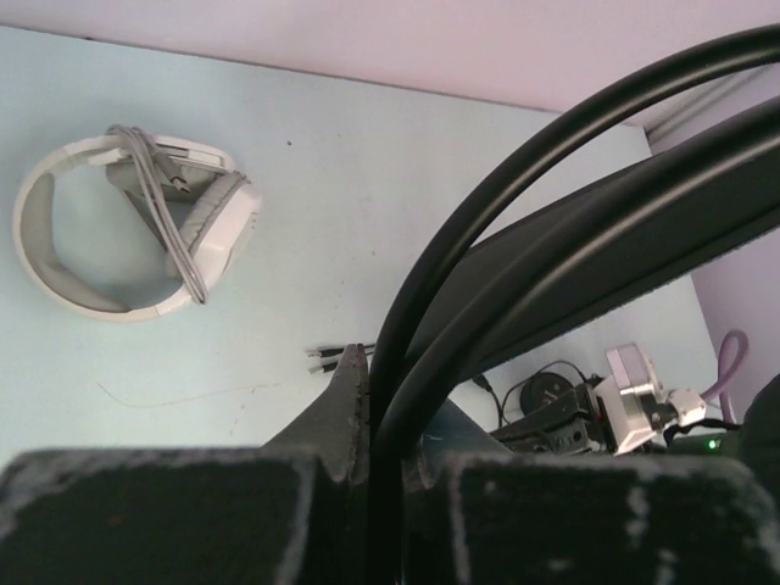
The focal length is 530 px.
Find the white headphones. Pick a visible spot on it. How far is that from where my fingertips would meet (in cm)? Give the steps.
Where the fingertips would meet: pixel (387, 356), depth ≈ 14.9 cm
White headphones: pixel (165, 170), depth ≈ 44.5 cm
Ahead = object depth - fingertip depth = 44.5 - 14.9 = 29.6 cm
Right of the fingertips ≈ -19.5 cm
Down from the fingertips ≈ -12.3 cm
Distance = sqrt(ahead^2 + right^2 + down^2) = sqrt(29.6^2 + (-19.5)^2 + (-12.3)^2) = 37.5 cm
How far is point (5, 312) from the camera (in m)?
0.46
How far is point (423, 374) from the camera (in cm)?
8.0
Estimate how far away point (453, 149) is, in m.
0.74
